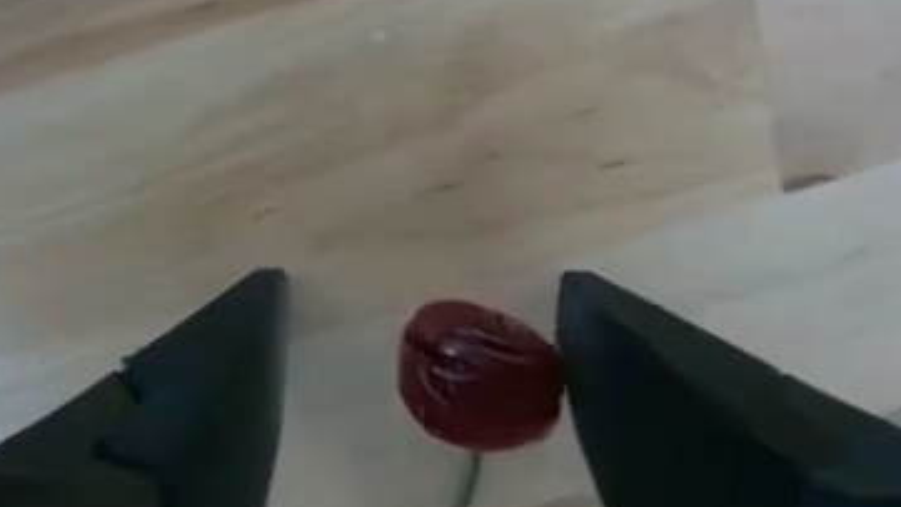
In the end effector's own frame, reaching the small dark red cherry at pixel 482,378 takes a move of six millimetres right, two millimetres down and fifteen millimetres back.
